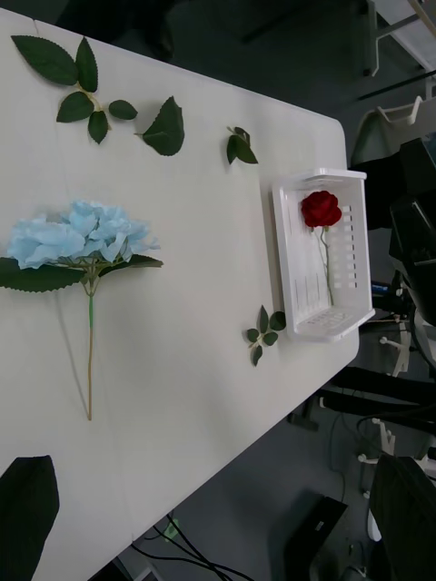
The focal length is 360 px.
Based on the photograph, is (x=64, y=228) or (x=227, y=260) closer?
(x=64, y=228)

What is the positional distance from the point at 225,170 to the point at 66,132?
0.310 meters

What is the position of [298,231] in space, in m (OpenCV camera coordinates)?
(0.198, -0.144, 0.859)

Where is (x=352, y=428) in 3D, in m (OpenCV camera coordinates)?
(1.144, 1.159, 2.961)

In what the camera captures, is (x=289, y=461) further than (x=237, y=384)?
Yes

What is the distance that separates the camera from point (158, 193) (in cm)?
56.6

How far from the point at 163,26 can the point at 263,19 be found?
832 millimetres

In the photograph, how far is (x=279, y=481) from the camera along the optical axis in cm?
219.8

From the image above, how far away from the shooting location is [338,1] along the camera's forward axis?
104.59 inches

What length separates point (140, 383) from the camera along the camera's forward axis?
1.789ft

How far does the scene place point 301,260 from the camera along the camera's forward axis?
34.23 inches

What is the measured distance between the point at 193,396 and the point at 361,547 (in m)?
3.508

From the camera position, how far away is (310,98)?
2.373 meters

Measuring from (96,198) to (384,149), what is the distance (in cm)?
204.3

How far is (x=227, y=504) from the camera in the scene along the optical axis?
1862mm

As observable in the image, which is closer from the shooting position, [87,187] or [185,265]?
[87,187]

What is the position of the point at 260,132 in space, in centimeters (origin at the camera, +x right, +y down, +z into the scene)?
(9.5, -34.1, 76.0)

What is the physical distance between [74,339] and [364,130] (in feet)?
6.640

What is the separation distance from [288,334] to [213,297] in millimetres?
234

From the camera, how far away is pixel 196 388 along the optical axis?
63.2 centimetres

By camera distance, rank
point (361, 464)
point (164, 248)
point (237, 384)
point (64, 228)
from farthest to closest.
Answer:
point (361, 464) → point (237, 384) → point (164, 248) → point (64, 228)

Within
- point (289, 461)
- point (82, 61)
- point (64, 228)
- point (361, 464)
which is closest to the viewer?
point (64, 228)

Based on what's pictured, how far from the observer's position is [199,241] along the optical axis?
633 millimetres
